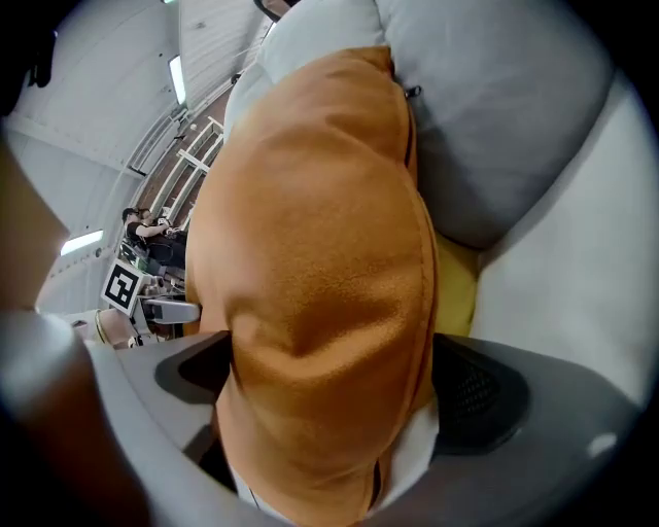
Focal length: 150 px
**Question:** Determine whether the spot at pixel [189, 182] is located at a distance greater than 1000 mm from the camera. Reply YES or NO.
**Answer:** YES

